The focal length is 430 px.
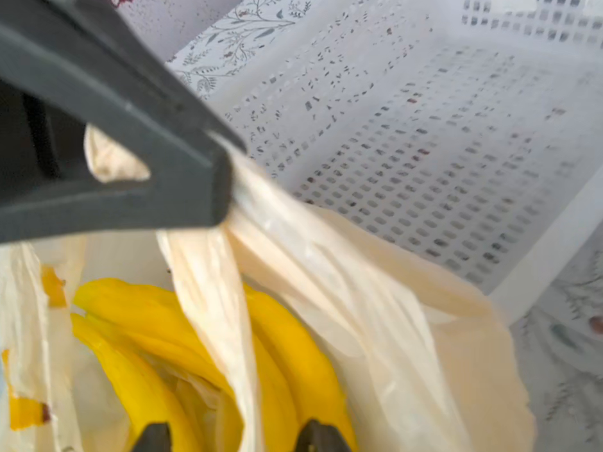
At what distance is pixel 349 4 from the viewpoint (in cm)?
39.6

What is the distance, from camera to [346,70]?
16.40 inches

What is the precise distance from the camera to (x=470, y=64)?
450 mm

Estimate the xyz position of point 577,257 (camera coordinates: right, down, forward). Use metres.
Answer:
(0.178, 0.018, 0.314)

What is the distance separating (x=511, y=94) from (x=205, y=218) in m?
0.401

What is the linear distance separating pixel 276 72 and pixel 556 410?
0.953 feet

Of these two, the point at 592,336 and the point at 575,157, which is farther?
the point at 575,157

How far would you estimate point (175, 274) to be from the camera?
0.326 feet

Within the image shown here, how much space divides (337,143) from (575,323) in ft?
0.755

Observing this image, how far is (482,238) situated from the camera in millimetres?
339

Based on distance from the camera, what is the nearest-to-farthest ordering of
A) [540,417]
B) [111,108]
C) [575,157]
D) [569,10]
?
[111,108], [540,417], [575,157], [569,10]

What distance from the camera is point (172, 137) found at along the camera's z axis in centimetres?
7.8

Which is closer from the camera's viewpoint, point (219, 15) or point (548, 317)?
point (548, 317)

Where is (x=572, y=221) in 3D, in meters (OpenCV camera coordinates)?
(0.120, -0.002, 0.214)

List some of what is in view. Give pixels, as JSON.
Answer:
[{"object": "yellow banana", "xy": [149, 383]}]

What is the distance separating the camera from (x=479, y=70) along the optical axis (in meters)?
0.442

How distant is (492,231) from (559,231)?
0.128 meters

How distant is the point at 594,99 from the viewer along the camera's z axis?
38.8 centimetres
